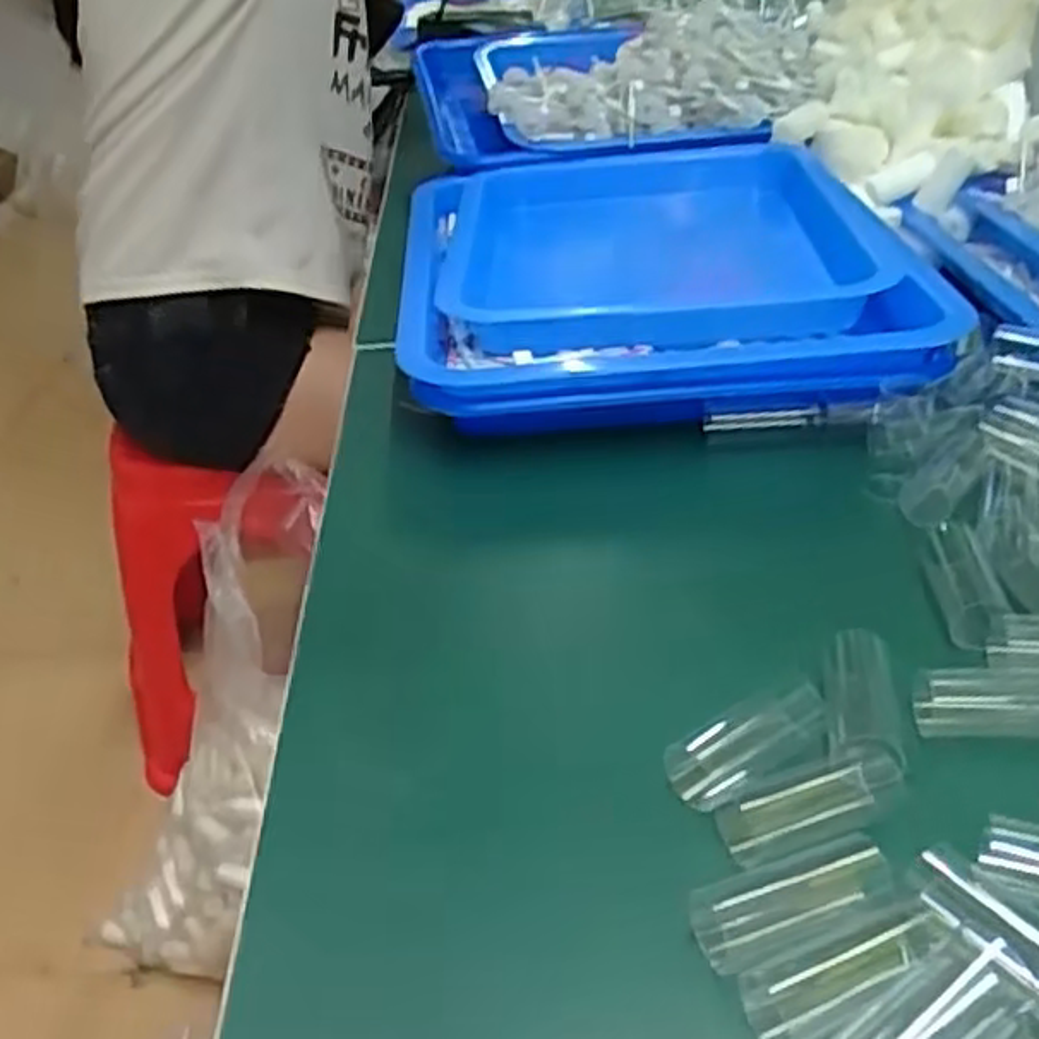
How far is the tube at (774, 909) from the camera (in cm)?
27.5
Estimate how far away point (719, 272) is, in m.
0.576
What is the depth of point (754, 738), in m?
0.318
